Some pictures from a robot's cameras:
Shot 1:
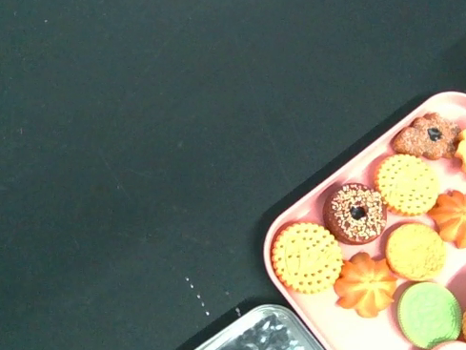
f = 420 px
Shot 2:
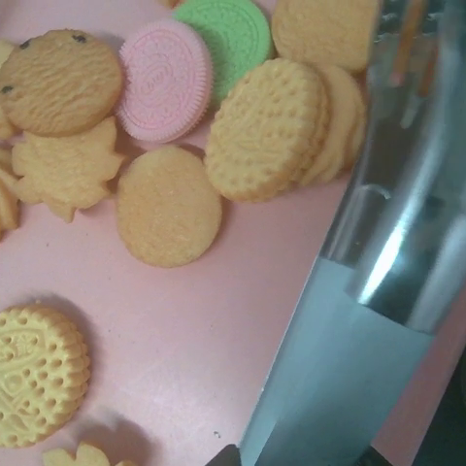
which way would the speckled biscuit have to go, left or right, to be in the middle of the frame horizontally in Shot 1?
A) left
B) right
A) left
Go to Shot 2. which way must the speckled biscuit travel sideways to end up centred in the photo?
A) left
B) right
B) right
